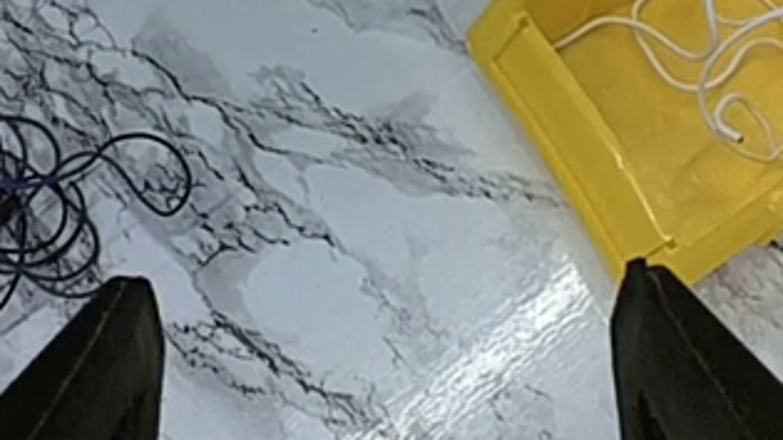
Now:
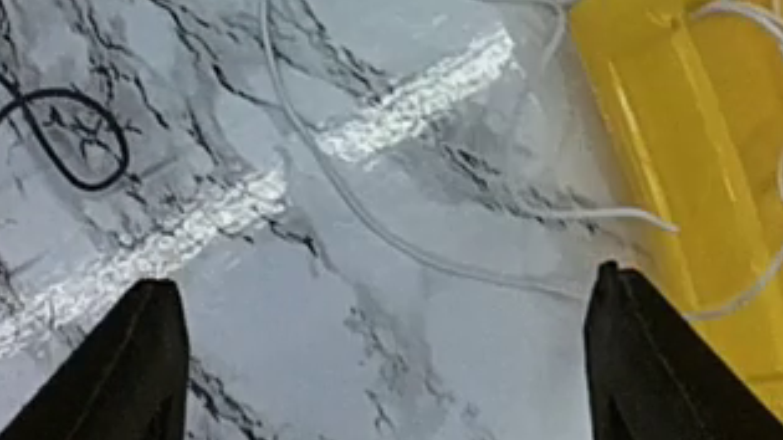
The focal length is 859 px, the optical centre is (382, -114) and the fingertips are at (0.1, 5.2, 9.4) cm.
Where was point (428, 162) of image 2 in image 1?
[403, 171]
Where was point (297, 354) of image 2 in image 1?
[329, 318]
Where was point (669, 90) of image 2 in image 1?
[536, 73]
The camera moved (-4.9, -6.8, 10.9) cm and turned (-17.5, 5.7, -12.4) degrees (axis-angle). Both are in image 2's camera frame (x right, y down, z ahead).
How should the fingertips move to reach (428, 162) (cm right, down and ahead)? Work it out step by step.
In image 1: (403, 171)
Lens distortion: small
Without the rotation = (403, 171) rotated by (17.5, -5.7, 12.4) degrees = (287, -110)
Disparity in y = -110 − 162 = -272 px
Pixels from centre = -110 − (-114) = 4 px
Depth = (focal length × move down − pixels from centre × move ahead) / disparity = (859 × (-6.8) − 4 × 10.9) / (-272) = (-5841.2 − 43.6) / (-272) = -5884.8 / (-272) = 21.6 cm
Right of the camera ≈ 1.2 cm
Down from the camera ≈ 7.2 cm
Offset = (right, down, depth) − fingertips = (1.2, 7.2, 21.6) − (0.1, 5.2, 9.4) = (1.1, 2.0, 12.2) cm
Between the fingers? no
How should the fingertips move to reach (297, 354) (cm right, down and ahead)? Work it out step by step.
In image 1: (329, 318)
Lens distortion: large, but it has little effect on this depth
Without the rotation = (329, 318) rotated by (17.5, -5.7, 12.4) degrees = (194, 3)
Disparity in y = 3 − 354 = -351 px
Pixels from centre = 3 − (-114) = 117 px
Depth = (focal length × move down − pixels from centre × move ahead) / disparity = (859 × (-6.8) − 117 × 10.9) / (-351) = (-5841.2 − 1275.3) / (-351) = -7116.5 / (-351) = 20.3 cm
Right of the camera ≈ -2.2 cm
Down from the camera ≈ 12.4 cm
Offset = (right, down, depth) − fingertips = (-2.2, 12.4, 20.3) − (0.1, 5.2, 9.4) = (-2.3, 7.2, 10.9) cm
Between the fingers? no
